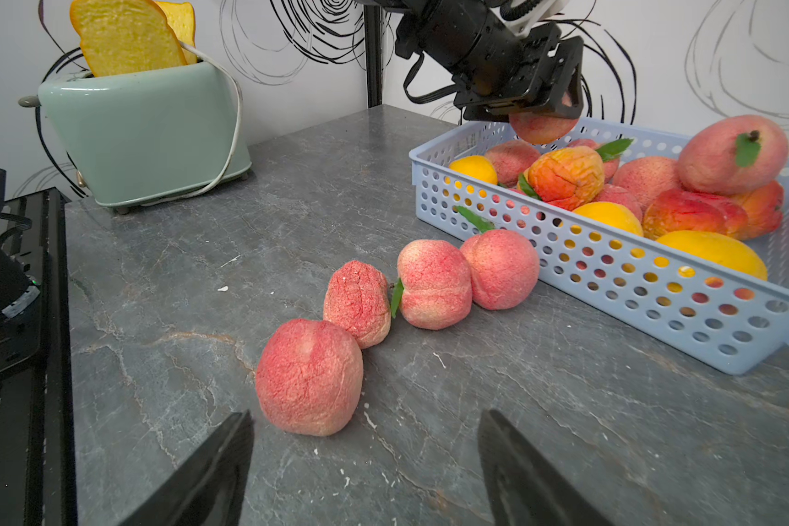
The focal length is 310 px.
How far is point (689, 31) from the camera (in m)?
0.413
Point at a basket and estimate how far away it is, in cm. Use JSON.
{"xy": [720, 315], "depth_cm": 21.8}
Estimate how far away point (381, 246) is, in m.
0.375
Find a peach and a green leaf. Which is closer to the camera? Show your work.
Peach: pixel (308, 374), depth ≈ 18.7 cm
Green leaf: pixel (400, 288), depth ≈ 26.0 cm
Depths: 18.7 < 26.0
Answer: peach
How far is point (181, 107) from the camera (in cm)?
42.4
